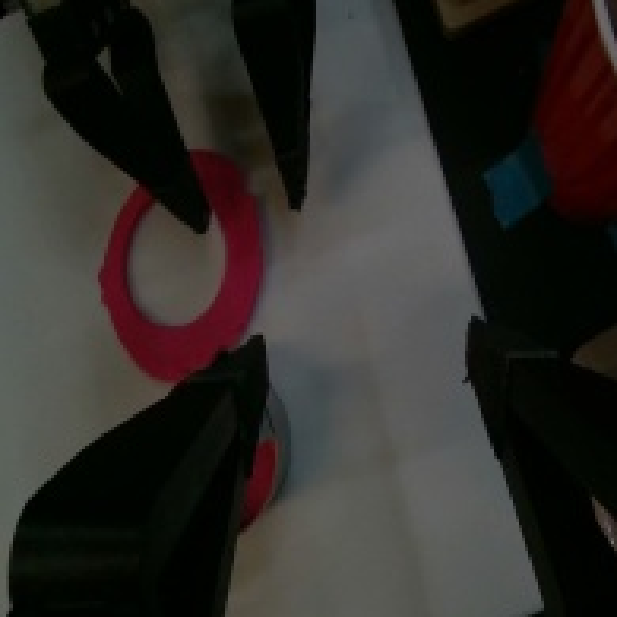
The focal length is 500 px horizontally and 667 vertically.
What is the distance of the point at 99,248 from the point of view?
0.251 metres

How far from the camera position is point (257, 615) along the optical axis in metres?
0.224

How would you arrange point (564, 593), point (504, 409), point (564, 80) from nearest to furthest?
point (564, 593)
point (504, 409)
point (564, 80)

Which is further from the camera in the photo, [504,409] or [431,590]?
[431,590]

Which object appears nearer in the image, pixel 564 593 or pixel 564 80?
pixel 564 593

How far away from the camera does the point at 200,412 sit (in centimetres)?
10.1

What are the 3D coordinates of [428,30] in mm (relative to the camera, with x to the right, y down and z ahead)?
(61, -106, 245)

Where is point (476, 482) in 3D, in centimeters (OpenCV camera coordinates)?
(7.6, 5.9, 21.9)

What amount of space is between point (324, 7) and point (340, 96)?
3.8 centimetres

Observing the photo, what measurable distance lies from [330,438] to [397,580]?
55 millimetres

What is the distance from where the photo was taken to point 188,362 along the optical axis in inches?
9.44

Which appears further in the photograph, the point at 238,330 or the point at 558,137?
the point at 238,330

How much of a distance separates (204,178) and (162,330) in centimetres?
5.9

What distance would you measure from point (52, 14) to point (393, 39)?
153 mm

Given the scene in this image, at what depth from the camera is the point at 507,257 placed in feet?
0.748

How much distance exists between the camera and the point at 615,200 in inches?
6.92

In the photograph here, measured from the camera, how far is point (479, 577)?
0.215 meters

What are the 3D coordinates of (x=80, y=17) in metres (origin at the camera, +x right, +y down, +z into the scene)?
(-0.078, -0.075, 0.173)

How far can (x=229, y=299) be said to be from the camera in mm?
240

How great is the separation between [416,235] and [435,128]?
0.138 ft

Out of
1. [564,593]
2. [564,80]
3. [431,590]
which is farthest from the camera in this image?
[431,590]

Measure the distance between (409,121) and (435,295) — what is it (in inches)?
2.60

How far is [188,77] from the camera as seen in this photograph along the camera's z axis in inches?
10.10
